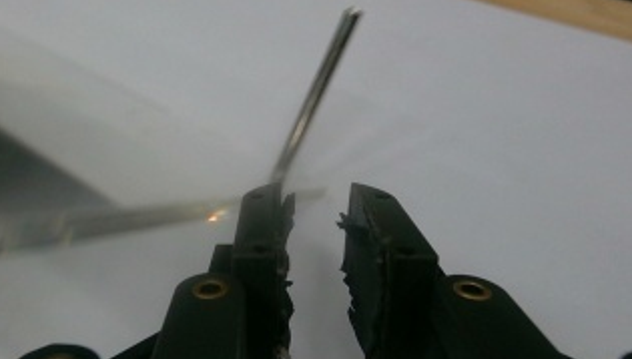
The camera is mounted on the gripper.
larger camera distance the spot at pixel x=580, y=51 or the spot at pixel x=578, y=267: the spot at pixel x=580, y=51
larger camera distance the spot at pixel x=221, y=77 or the spot at pixel x=269, y=321: the spot at pixel x=221, y=77
larger camera distance the spot at pixel x=103, y=133 or the spot at pixel x=366, y=61: the spot at pixel x=366, y=61
camera depth of the spot at pixel x=183, y=343: 5.8 cm
the spot at pixel x=103, y=133 to the spot at pixel x=221, y=77 straight line: 6.6 cm
